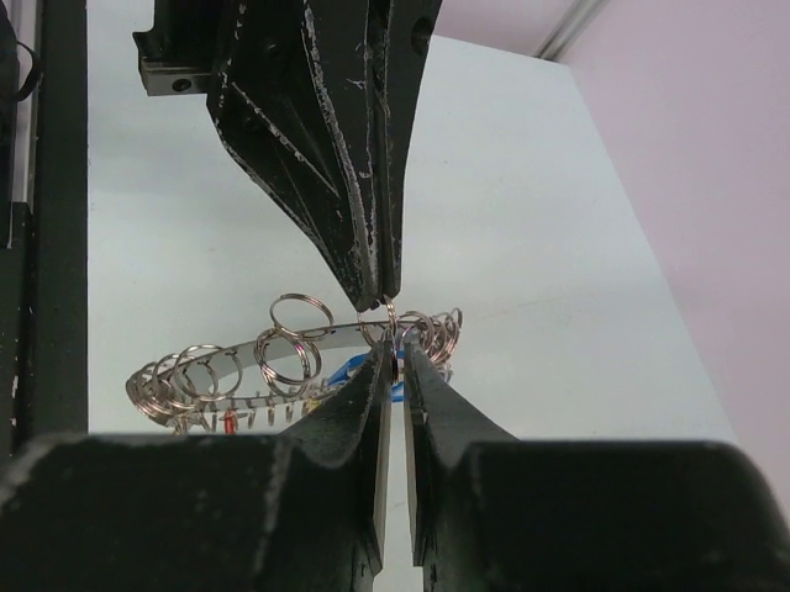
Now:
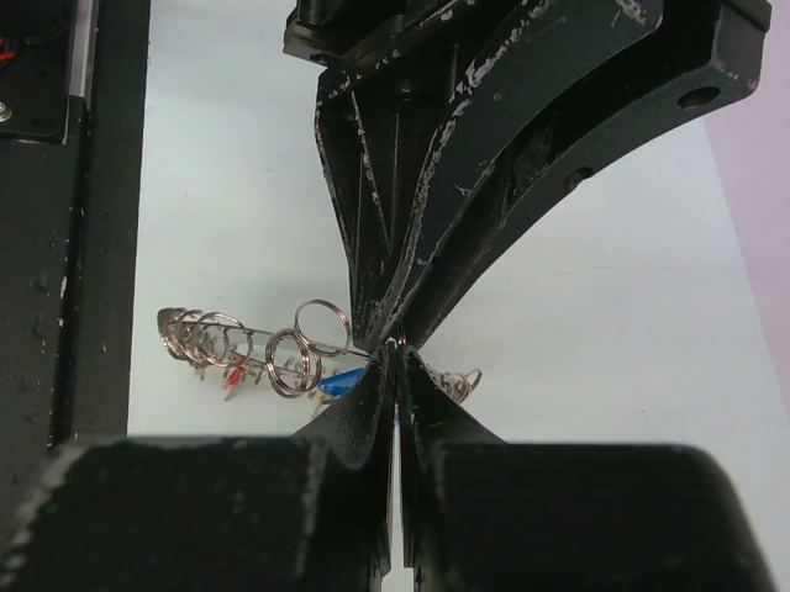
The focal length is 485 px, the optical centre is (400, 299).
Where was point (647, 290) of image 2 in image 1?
[581, 317]
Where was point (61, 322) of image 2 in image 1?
[13, 421]
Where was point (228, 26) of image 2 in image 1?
[163, 122]
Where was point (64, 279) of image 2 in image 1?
[15, 378]
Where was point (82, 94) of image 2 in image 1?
[24, 199]
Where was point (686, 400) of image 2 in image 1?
[633, 415]
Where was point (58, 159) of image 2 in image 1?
[3, 263]
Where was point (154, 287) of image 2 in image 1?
[108, 375]
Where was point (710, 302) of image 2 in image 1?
[641, 321]
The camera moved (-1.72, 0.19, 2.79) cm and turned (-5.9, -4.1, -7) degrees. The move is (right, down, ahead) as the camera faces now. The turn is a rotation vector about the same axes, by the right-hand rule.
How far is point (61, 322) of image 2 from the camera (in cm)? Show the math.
Match in image 1: (13, 421)
Lens distortion: small
Without the rotation = (13, 421) rotated by (5.9, 4.1, 7) degrees = (64, 322)
Shift in x = 64 - 61 = 3 px, too small to triangulate
Depth by eye ~ 32.1 cm
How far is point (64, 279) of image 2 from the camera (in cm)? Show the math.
Match in image 1: (15, 378)
Lens distortion: small
Without the rotation = (15, 378) rotated by (5.9, 4.1, 7) degrees = (67, 282)
Shift in x = 67 - 64 = 3 px, too small to triangulate
Depth by eye ~ 32.8 cm
